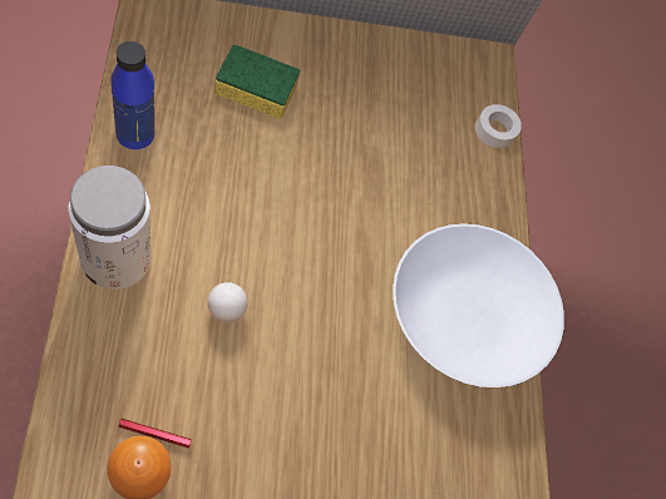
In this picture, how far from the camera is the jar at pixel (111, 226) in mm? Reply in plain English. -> The jar at pixel (111, 226) has a depth from the camera of 695 millimetres.
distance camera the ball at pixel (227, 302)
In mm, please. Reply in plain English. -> From where the picture was taken, the ball at pixel (227, 302) is about 790 millimetres away.
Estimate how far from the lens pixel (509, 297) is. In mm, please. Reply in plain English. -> The distance between the lens and pixel (509, 297) is 900 millimetres.
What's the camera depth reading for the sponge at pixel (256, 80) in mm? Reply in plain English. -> The camera sees the sponge at pixel (256, 80) at a depth of 934 millimetres.
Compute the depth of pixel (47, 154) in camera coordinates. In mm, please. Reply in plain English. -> The distance from the camera to pixel (47, 154) comes out to 1564 millimetres.
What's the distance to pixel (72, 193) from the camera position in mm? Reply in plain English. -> Seen from the camera, pixel (72, 193) lies at a depth of 702 millimetres.
